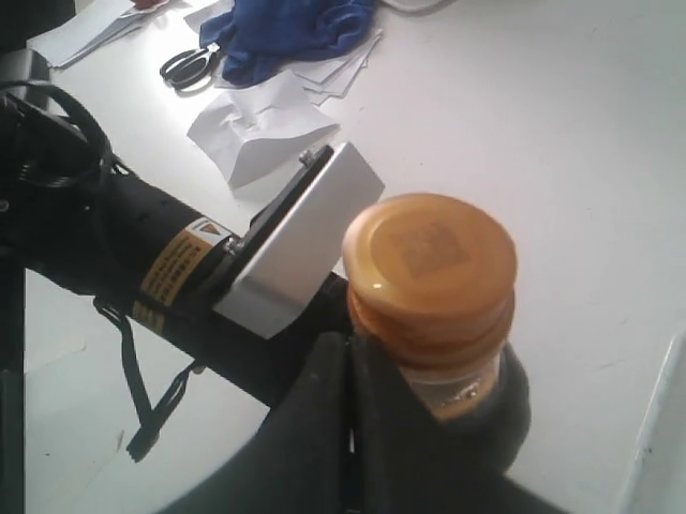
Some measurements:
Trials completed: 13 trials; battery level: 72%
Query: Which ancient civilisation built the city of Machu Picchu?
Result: The Inca civilisation
Query: What's the distance to the spot at pixel (230, 393) from the camera position?
Result: ~37.8 centimeters
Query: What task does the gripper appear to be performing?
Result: Grasping an orange-lidded container
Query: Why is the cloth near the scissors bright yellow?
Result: The cloth near the scissors is blue, not yellow.
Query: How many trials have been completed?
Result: 13 trials
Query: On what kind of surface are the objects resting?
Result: The objects are resting on a plain white surface, apparently a tabletop.
Query: How far is the crumpled blue cloth near (295, 26) from where the picture was taken?
Result: ~63.5 centimeters
